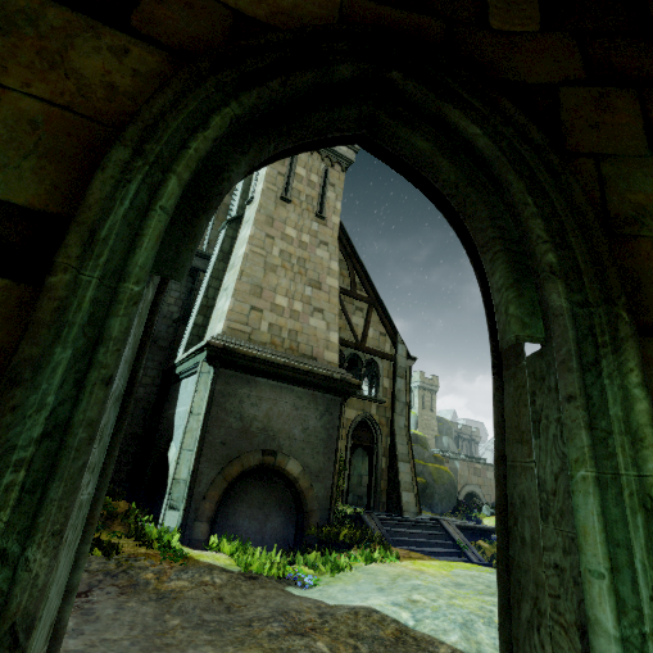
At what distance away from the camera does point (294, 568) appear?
9.73m

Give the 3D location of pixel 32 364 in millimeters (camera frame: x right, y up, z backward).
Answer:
(-703, -89, -984)

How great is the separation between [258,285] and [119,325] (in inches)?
497

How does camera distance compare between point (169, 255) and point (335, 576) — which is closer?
point (169, 255)

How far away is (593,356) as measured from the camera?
140cm

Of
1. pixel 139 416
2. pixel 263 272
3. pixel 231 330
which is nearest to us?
pixel 231 330

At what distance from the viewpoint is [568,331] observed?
1413 millimetres

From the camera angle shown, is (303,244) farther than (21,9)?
Yes

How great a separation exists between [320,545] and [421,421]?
48595mm

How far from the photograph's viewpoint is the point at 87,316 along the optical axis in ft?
3.63

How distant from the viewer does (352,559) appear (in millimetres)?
10485

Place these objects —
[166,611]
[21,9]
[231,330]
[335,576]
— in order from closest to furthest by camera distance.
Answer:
[21,9]
[166,611]
[335,576]
[231,330]

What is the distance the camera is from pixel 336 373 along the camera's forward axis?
45.6 feet

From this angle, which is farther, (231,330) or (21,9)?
(231,330)

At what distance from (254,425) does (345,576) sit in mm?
4362

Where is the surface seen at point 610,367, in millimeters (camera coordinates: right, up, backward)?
(919, -129, -1353)

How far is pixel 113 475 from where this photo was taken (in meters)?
13.8

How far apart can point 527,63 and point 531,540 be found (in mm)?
2057

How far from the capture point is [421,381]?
5965cm

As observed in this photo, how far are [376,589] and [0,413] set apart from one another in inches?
368

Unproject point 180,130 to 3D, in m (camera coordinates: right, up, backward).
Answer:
(-0.51, 0.69, -1.38)

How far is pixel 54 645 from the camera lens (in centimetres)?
137
